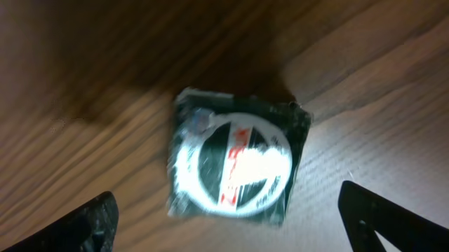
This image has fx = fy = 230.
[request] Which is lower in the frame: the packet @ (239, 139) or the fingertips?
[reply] The fingertips are lower in the frame.
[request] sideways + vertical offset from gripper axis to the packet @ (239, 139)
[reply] You'd move 0.8 centimetres to the right and 2.2 centimetres up.
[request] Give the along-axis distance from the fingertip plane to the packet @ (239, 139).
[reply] That'd be 2.0 centimetres.
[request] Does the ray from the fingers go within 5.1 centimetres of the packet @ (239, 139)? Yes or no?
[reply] Yes.
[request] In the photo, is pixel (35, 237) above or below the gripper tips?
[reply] In the photo, pixel (35, 237) is below the gripper tips.
